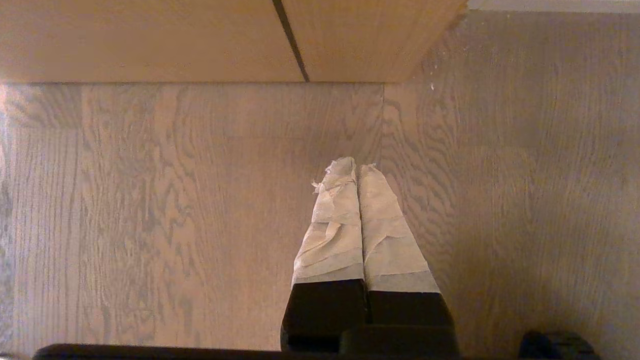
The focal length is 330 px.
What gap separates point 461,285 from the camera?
22.36 inches

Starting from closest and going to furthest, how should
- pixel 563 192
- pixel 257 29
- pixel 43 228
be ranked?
pixel 257 29
pixel 563 192
pixel 43 228

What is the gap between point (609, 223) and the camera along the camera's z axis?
0.552 metres

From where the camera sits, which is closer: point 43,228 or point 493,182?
point 493,182

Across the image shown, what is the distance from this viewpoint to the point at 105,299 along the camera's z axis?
0.604m

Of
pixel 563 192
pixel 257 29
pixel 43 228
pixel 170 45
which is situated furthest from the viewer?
pixel 43 228

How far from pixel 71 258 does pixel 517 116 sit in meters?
0.831

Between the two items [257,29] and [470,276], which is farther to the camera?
[470,276]

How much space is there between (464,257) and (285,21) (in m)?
0.474

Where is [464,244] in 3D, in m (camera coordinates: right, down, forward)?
(0.250, 0.112, 0.565)

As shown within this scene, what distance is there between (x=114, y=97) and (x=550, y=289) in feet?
2.729

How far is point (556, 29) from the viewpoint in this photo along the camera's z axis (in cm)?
54.1

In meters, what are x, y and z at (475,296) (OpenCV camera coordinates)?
(0.273, 0.204, 0.568)

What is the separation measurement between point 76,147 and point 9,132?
126mm

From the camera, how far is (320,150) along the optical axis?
1.862 ft

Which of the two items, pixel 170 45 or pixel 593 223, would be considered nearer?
pixel 170 45

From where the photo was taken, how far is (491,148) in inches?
21.84

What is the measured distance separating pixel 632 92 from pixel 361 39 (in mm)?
506

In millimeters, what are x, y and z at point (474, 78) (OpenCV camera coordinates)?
(260, -170, 550)

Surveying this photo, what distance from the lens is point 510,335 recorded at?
0.568m

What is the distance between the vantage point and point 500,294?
56.6 cm

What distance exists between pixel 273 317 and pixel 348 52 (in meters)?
0.458

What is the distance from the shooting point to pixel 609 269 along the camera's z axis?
55.6 cm
